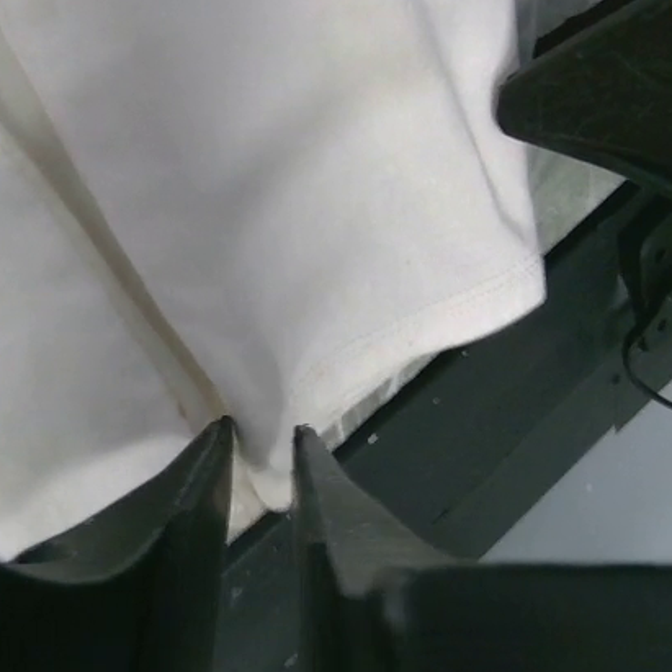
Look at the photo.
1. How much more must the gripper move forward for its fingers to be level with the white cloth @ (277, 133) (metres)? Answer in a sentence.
The axial distance from the jaws to the white cloth @ (277, 133) is 0.040 metres.
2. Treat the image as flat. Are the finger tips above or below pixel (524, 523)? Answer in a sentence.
The finger tips appear above pixel (524, 523) in the image.
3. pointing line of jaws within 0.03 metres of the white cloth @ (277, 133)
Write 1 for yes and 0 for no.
0
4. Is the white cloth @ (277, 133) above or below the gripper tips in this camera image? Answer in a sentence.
In the camera image, the white cloth @ (277, 133) is above the gripper tips.
